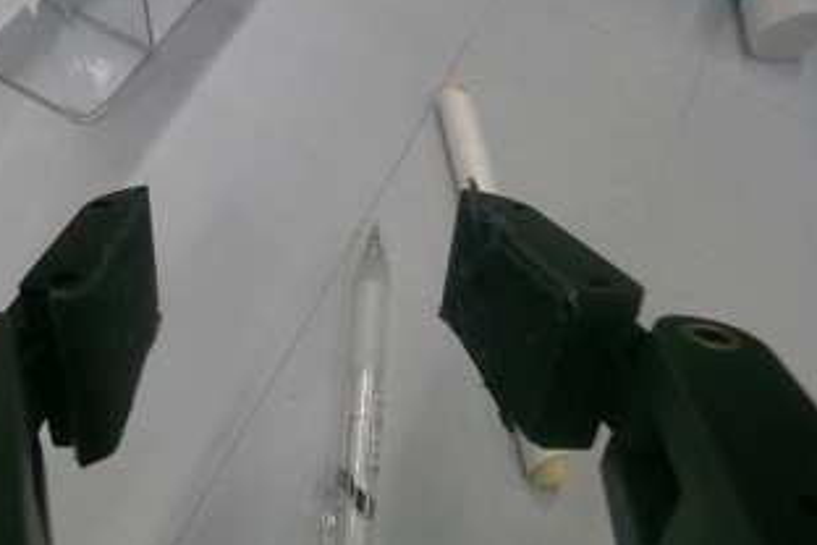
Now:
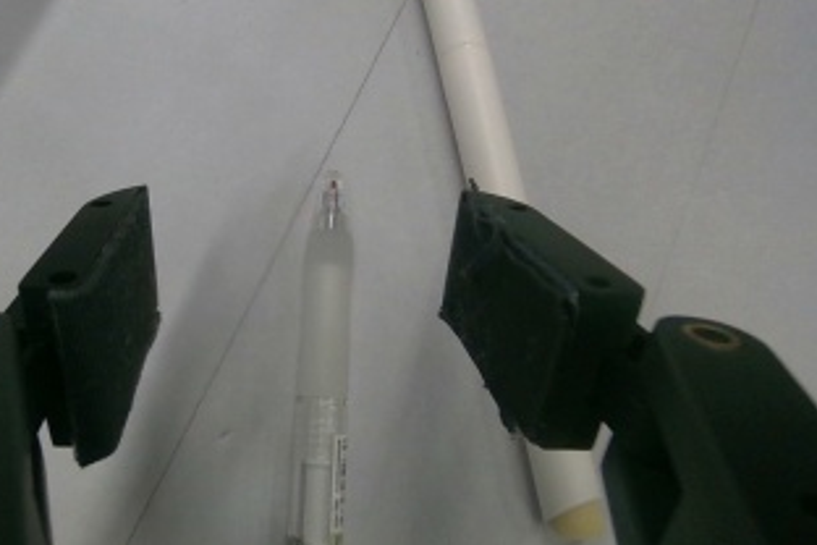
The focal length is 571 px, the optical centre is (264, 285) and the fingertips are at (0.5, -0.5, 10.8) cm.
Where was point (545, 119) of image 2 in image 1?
[528, 195]
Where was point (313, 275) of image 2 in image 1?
[360, 287]
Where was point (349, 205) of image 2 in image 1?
[387, 244]
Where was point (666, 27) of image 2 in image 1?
[615, 138]
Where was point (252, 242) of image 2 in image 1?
[317, 265]
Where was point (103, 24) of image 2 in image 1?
[218, 117]
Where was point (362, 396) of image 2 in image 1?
[393, 379]
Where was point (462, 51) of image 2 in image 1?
[467, 145]
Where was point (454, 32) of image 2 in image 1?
[461, 133]
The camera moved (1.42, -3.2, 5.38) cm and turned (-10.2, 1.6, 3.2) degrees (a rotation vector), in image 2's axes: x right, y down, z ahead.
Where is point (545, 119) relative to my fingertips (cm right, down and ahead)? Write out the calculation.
In image 1: (528, 195)
Lens distortion: small
With the camera's turn undone = (528, 195) rotated by (10.2, -1.6, -3.2) degrees = (512, 74)
Parallax in y = 74 - 119 = -45 px
Pixels from centre = 74 - 285 = -211 px
Depth = (focal length * move down - pixels from centre * move ahead) / parallax = (571 * (-3.2) - (-211) * 5.38) / (-45) = (-1827.2 - (-1135.18)) / (-45) = -692.02 / (-45) = 15.4 cm
Right of the camera = (x - centre x) * depth / focal length = (545 - 264) * 15.4 / 571 = 7.6 cm
Down from the camera = (y - centre y) * depth / focal length = (119 - 285) * 15.4 / 571 = -4.5 cm
From the fingertips = (right, down, depth) - fingertips = (7.6, -4.5, 15.4) - (0.5, -0.5, 10.8) = (7.1, -4.0, 4.6) cm
Between the fingers? no
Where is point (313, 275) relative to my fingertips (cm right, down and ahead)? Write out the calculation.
In image 1: (360, 287)
Lens distortion: small
With the camera's turn undone = (360, 287) rotated by (10.2, -1.6, -3.2) degrees = (342, 180)
Parallax in y = 180 - 275 = -95 px
Pixels from centre = 180 - 285 = -105 px
Depth = (focal length * move down - pixels from centre * move ahead) / parallax = (571 * (-3.2) - (-105) * 5.38) / (-95) = (-1827.2 - (-564.9)) / (-95) = -1262.3 / (-95) = 13.3 cm
Right of the camera = (x - centre x) * depth / focal length = (313 - 264) * 13.3 / 571 = 1.1 cm
Down from the camera = (y - centre y) * depth / focal length = (275 - 285) * 13.3 / 571 = -0.2 cm
From the fingertips = (right, down, depth) - fingertips = (1.1, -0.2, 13.3) - (0.5, -0.5, 10.8) = (0.6, 0.3, 2.5) cm
Between the fingers? no
